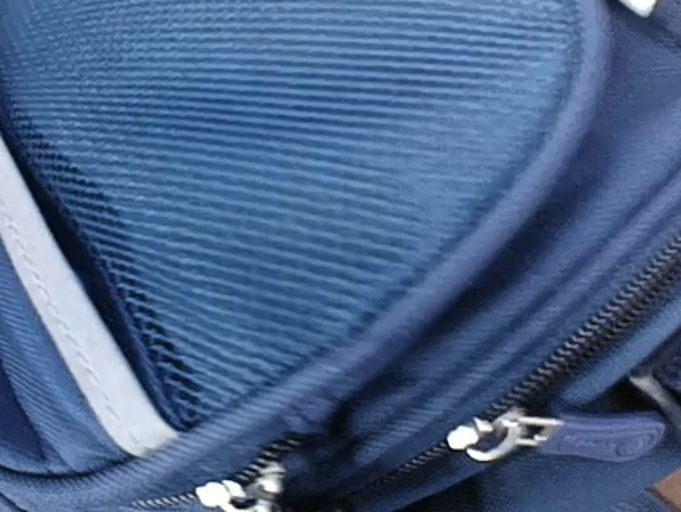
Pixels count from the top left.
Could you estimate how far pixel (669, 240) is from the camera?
0.080 m

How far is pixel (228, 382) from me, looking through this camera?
0.078 m

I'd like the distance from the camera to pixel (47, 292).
0.087 m

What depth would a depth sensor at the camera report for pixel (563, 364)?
0.088 m

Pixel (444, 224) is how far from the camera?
0.073 m

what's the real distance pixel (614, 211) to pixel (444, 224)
0.029 m

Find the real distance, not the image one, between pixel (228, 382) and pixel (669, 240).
0.075 m

